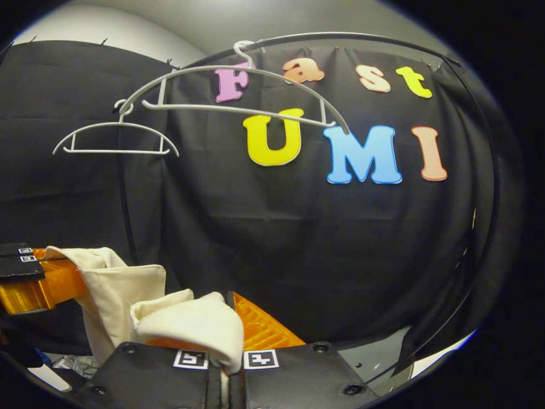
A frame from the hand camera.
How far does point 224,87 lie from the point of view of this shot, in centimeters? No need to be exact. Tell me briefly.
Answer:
Point 224,87 sits 99 centimeters from the camera.
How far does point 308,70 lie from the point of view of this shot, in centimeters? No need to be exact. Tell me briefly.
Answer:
Point 308,70 sits 88 centimeters from the camera.
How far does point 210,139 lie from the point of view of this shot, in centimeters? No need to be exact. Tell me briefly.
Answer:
Point 210,139 sits 99 centimeters from the camera.
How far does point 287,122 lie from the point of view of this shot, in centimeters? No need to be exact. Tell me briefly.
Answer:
Point 287,122 sits 91 centimeters from the camera.
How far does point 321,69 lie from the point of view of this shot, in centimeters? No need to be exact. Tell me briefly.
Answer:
Point 321,69 sits 86 centimeters from the camera.
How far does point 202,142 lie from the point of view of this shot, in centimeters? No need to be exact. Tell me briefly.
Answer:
Point 202,142 sits 99 centimeters from the camera.
